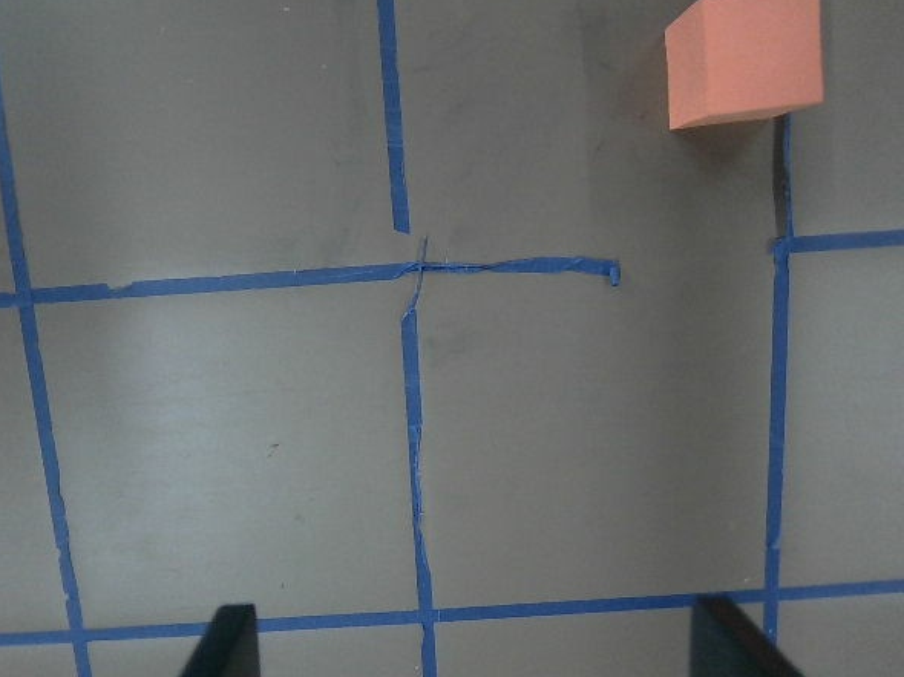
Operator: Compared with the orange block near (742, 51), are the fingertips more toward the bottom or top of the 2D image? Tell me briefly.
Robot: The fingertips are closer to the bottom edge than the orange block near (742, 51).
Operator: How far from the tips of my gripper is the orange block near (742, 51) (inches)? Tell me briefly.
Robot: The straight-line distance between the gripper tips and the orange block near (742, 51) is 13.5in.
